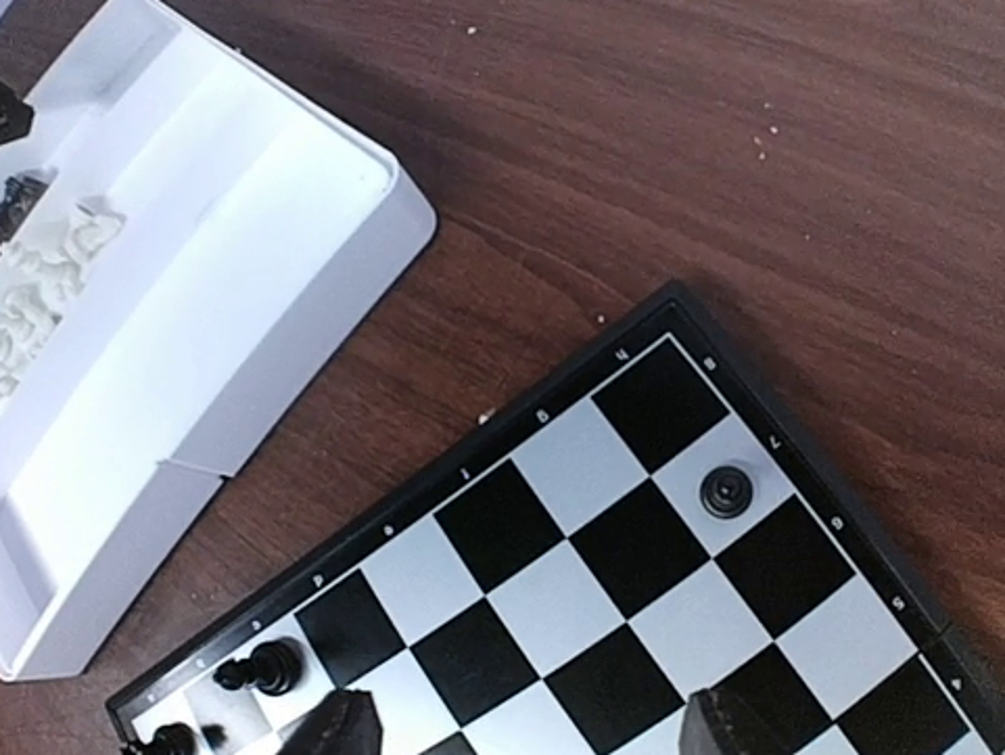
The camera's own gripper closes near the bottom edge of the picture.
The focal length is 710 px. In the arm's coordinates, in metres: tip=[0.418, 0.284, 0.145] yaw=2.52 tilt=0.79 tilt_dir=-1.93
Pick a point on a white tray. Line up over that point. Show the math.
White tray: at (272, 220)
Going straight down, the gripper lands at: (626, 659)
Offset right in the picture ≈ -0.143 m
Offset up in the picture ≈ 0.174 m
Picture right, in the arm's axes = (cos(yaw), sin(yaw)) = (cos(2.52), sin(2.52)) = (-0.813, 0.582)
Picture up, in the arm's axes = (-sin(yaw), cos(yaw)) = (-0.582, -0.813)
Move = offset right · picture right + offset up · picture up = -0.143 · (-0.813, 0.582) + 0.174 · (-0.582, -0.813) = (0.015, -0.225) m
Goal = tip + move = (0.418, 0.284) + (0.015, -0.225) = (0.433, 0.059) m
Distance to move = √(0.015² + (-0.225)²) = 0.225 m
Lined up already (within 0.02 m)? 0.225 ≥ 0.02, so no
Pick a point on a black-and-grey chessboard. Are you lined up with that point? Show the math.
Black-and-grey chessboard: at (533, 607)
Going straight down, the gripper lands at: (626, 659)
Offset right in the picture ≈ -0.028 m
Offset up in the picture ≈ 0.017 m
Picture right, in the arm's axes = (cos(yaw), sin(yaw)) = (cos(2.52), sin(2.52)) = (-0.813, 0.582)
Picture up, in the arm's axes = (-sin(yaw), cos(yaw)) = (-0.582, -0.813)
Move = offset right · picture right + offset up · picture up = -0.028 · (-0.813, 0.582) + 0.017 · (-0.582, -0.813) = (0.013, -0.030) m
Goal = tip + move = (0.418, 0.284) + (0.013, -0.030) = (0.431, 0.254) m
Distance to move = √(0.013² + (-0.030)²) = 0.033 m
Lined up (within 0.02 m)? 0.033 ≥ 0.02, so no
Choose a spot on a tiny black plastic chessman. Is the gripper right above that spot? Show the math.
Tiny black plastic chessman: at (272, 668)
Going straight down, the gripper lands at: (626, 659)
Offset right in the picture ≈ -0.115 m
Offset up in the picture ≈ -0.007 m
Picture right, in the arm's axes = (cos(yaw), sin(yaw)) = (cos(2.52), sin(2.52)) = (-0.813, 0.582)
Picture up, in the arm's axes = (-sin(yaw), cos(yaw)) = (-0.582, -0.813)
Move = offset right · picture right + offset up · picture up = -0.115 · (-0.813, 0.582) + (-0.007) · (-0.582, -0.813) = (0.098, -0.061) m
Goal = tip + move = (0.418, 0.284) + (0.098, -0.061) = (0.516, 0.223) m
Distance to move = √(0.098² + (-0.061)²) = 0.115 m
Lined up (within 0.02 m)? 0.115 ≥ 0.02, so no
